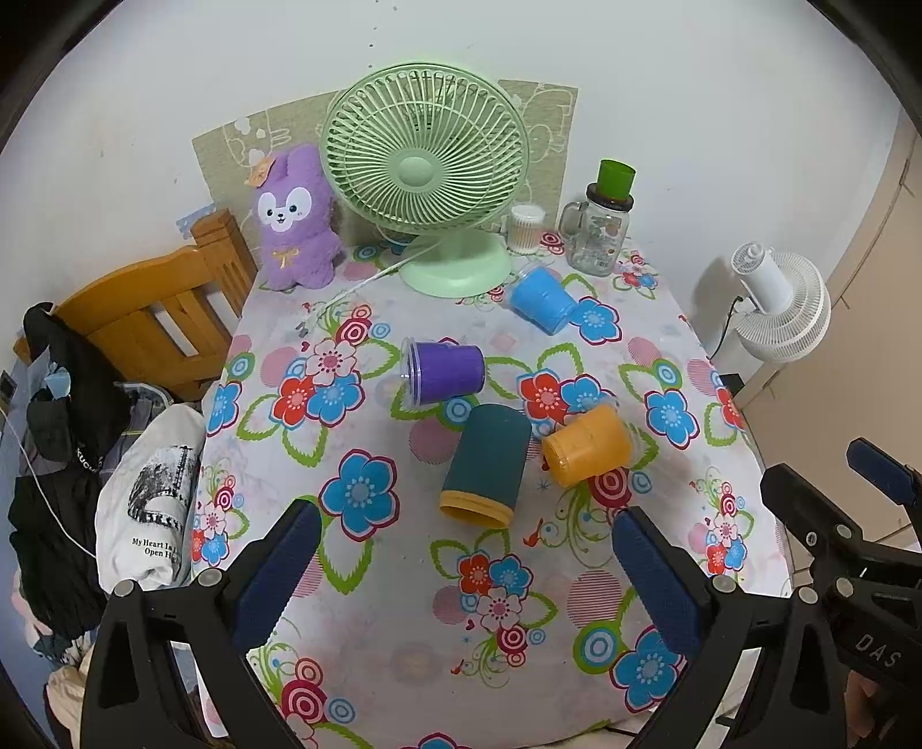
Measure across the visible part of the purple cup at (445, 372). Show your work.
True size ≈ 6.2 cm
Edge pixels: (443, 340), (448, 399)
Size in pixels = sqrt((448 - 443)^2 + (399 - 340)^2) = 59 px
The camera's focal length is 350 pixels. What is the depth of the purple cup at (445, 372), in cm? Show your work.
Depth = focal length * true size / size in pixels = 350 * 6.2 / 59 = 36.8 cm
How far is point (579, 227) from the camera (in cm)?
46.9
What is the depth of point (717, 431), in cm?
37.5
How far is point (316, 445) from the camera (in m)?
0.368
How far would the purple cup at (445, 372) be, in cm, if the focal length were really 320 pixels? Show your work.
Depth = focal length * true size / size in pixels = 320 * 6.2 / 59 = 33.6 cm
